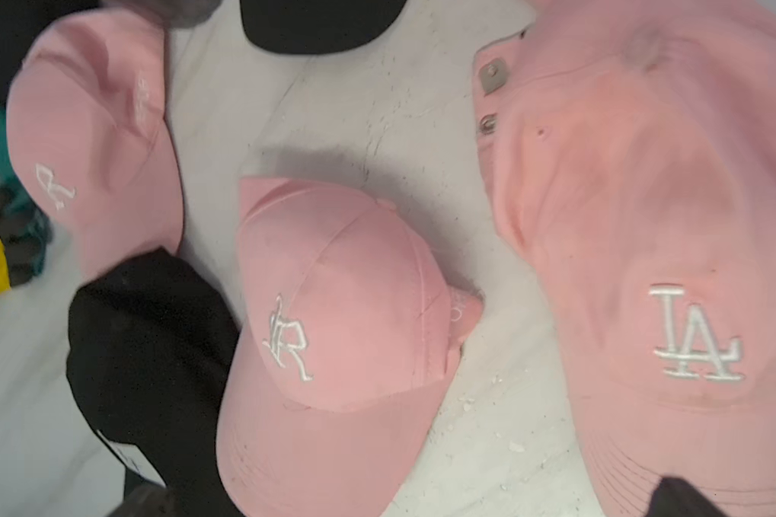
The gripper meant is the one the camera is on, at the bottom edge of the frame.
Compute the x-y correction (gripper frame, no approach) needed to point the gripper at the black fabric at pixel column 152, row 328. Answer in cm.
left: 20.1, then down: 16.3
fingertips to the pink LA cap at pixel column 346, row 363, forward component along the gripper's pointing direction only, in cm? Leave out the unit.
16.6
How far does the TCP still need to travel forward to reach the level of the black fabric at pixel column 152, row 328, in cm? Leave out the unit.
26.0
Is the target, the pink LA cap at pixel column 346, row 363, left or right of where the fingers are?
left
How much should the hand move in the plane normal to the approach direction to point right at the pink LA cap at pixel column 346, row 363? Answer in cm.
left: 3.6, then down: 11.2
